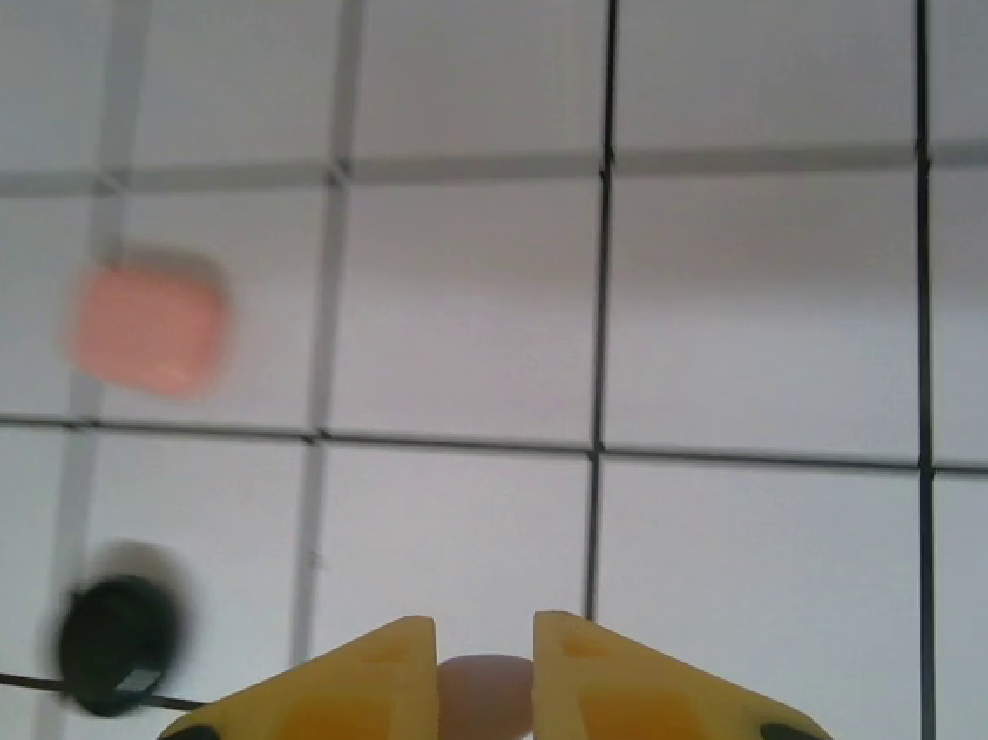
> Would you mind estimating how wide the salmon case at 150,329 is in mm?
57
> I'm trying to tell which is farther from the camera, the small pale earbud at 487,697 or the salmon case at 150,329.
salmon case
